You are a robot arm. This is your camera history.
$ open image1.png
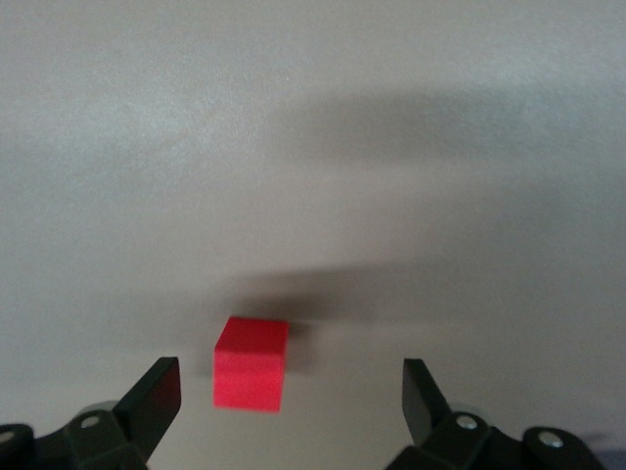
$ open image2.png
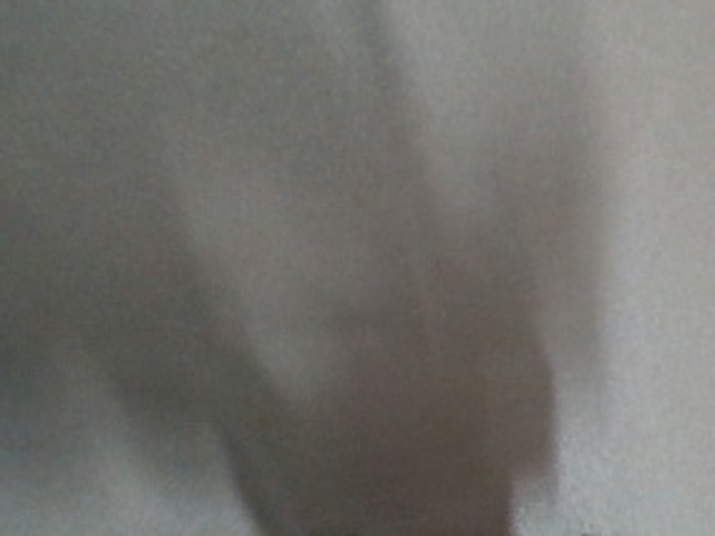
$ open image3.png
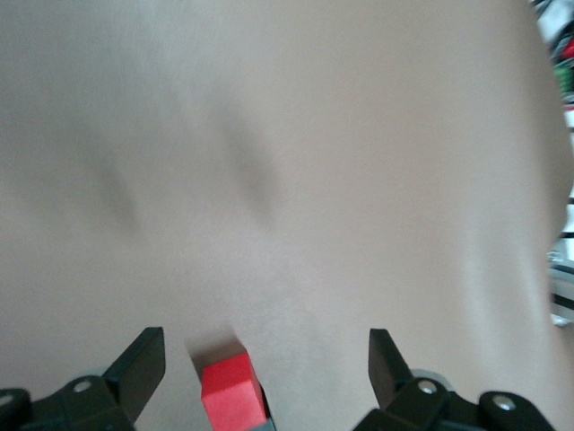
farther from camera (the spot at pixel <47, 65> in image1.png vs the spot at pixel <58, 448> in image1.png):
The spot at pixel <47, 65> in image1.png.
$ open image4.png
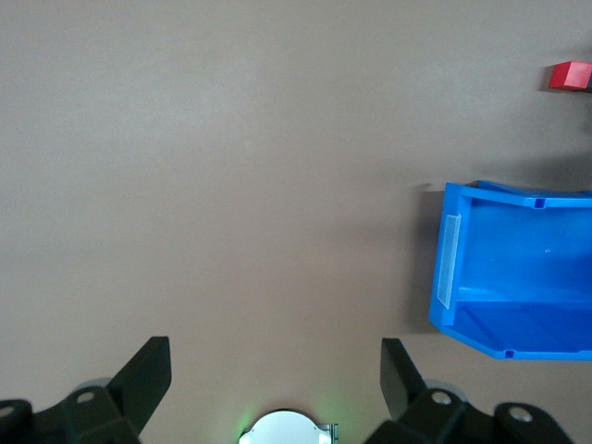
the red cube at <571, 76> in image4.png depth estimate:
20.5 in.
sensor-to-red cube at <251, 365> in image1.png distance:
7.0 in.
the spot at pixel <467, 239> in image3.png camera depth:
11.6 in.
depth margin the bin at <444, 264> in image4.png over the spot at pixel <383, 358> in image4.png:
16.8 in.
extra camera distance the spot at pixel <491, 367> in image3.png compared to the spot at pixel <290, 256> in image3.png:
2.3 in.
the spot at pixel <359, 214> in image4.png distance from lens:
24.0 in.
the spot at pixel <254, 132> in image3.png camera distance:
9.5 in.
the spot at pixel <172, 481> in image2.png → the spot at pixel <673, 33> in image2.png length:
4.4 in.
